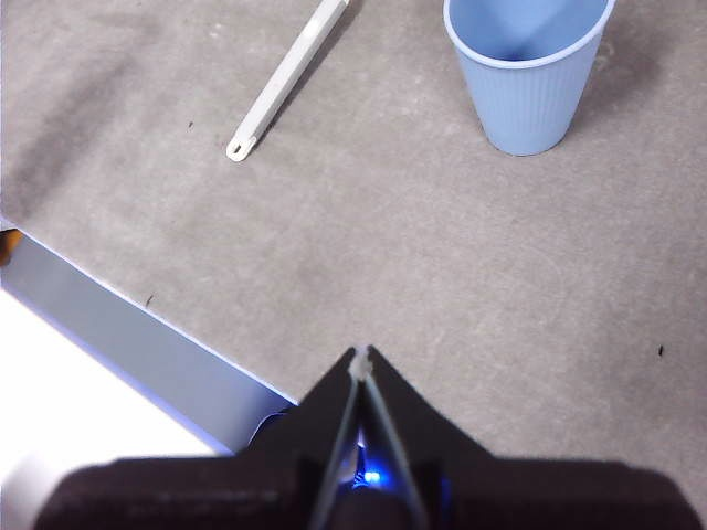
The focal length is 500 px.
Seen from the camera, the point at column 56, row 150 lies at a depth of 18.8 inches.
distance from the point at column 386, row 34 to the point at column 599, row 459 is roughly 13.4 inches
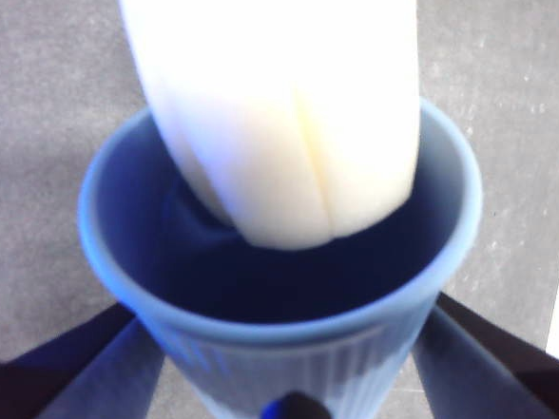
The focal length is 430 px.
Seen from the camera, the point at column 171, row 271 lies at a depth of 4.3 inches.
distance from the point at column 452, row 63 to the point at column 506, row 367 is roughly 12.6 inches
